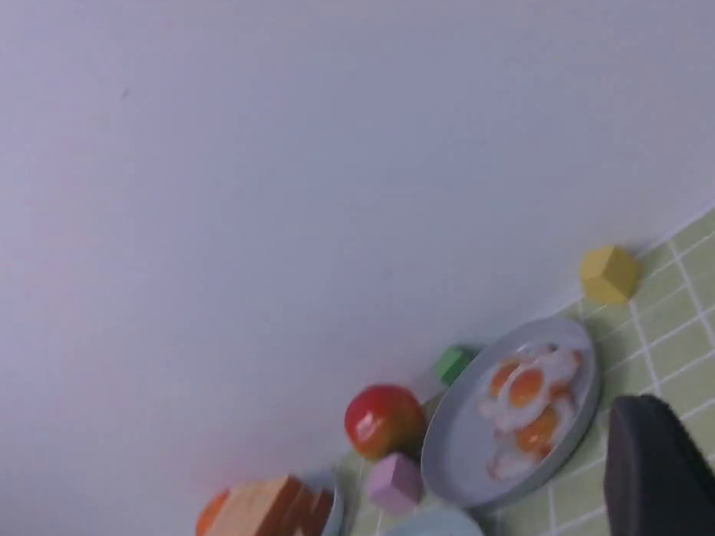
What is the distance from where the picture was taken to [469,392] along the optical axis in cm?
62.7

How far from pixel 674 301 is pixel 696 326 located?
0.037 metres

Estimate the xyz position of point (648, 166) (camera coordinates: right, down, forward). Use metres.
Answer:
(0.233, -0.082, 0.543)

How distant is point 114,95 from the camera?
23.54 inches

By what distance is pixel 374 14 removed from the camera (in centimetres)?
52.4

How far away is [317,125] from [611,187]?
24.7 centimetres

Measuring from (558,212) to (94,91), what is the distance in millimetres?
397

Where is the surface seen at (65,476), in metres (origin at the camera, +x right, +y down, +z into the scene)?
(-0.357, 0.257, 0.891)

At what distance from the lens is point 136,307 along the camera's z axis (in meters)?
0.717

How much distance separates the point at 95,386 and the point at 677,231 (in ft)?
2.025

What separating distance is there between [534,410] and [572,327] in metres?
0.079

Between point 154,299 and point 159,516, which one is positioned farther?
point 159,516

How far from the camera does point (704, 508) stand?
81mm

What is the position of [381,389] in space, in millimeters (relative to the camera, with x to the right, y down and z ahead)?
(22, 113, 642)

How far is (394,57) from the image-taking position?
538 millimetres

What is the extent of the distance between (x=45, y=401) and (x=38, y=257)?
201mm

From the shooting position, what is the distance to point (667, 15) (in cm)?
48.6

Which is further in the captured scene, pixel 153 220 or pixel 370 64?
pixel 153 220

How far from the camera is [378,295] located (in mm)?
657

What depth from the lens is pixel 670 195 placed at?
55.2cm

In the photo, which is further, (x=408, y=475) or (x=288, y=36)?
(x=408, y=475)

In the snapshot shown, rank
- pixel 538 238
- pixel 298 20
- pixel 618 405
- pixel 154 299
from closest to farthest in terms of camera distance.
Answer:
pixel 618 405, pixel 298 20, pixel 538 238, pixel 154 299

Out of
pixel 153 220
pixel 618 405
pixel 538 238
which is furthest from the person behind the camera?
pixel 153 220
